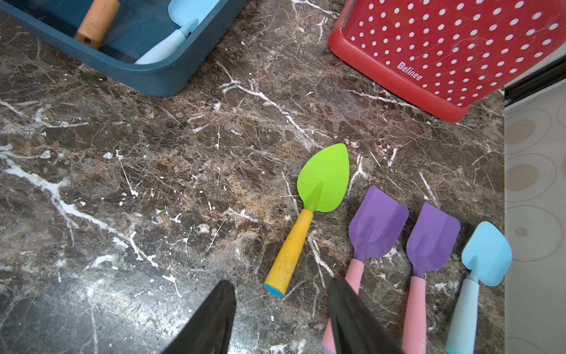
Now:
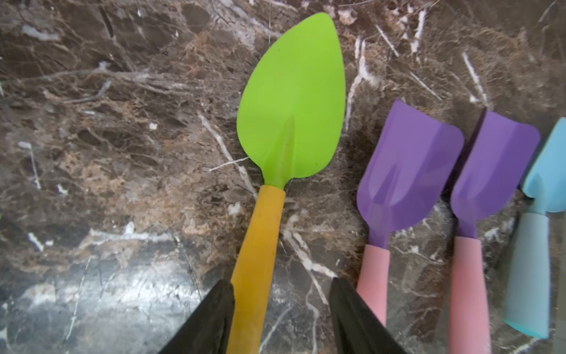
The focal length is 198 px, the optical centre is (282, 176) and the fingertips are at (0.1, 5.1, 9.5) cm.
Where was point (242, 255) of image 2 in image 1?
[286, 242]
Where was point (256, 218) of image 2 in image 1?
[296, 225]
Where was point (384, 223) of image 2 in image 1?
[363, 251]
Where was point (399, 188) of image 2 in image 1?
[374, 233]
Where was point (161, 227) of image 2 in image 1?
[255, 215]
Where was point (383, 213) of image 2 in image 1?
[364, 245]
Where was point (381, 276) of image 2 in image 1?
[357, 276]
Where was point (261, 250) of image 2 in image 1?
[296, 243]
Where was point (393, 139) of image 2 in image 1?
[370, 204]
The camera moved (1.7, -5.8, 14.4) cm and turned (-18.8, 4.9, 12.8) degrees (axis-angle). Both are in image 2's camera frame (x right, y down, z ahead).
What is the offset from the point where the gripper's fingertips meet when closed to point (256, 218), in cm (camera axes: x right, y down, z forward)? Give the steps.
Same point in image 1: (296, 225)
Lens distortion: small, but non-square pixels can throw off triangulation
Estimated depth ≈ 12.0 cm
Right of the camera = (x - centre x) × depth / focal length = (256 - 282) × 12.0 / 198 = -1.6 cm
Down from the camera = (y - centre y) × depth / focal length = (218 - 176) × 12.0 / 198 = 2.5 cm
From the fingertips = (right, down, depth) - fingertips = (-1.6, 2.5, 12.0) - (0.1, 5.1, 9.5) = (-1.7, -2.6, 2.5) cm
Between the fingers? no
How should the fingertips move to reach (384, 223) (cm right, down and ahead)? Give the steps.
Same point in image 1: (363, 251)
Lens distortion: small, but non-square pixels can throw off triangulation
Estimated depth ≈ 15.3 cm
Right of the camera ≈ 7.9 cm
Down from the camera ≈ 3.4 cm
From the fingertips = (right, down, depth) - fingertips = (7.9, 3.4, 15.3) - (0.1, 5.1, 9.5) = (7.8, -1.7, 5.8) cm
Between the fingers? no
